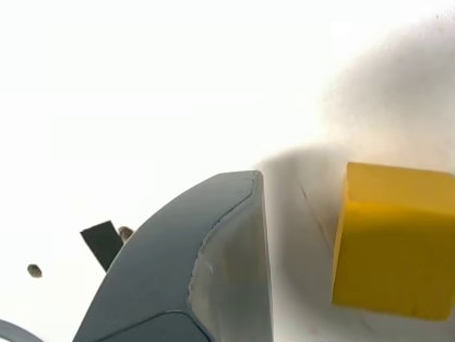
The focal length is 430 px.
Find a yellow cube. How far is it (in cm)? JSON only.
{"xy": [409, 222], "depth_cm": 13.1}
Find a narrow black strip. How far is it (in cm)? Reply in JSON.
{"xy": [102, 236], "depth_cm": 20.8}
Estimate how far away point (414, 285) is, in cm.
14.0
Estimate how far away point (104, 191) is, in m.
0.197
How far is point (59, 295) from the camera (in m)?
0.230
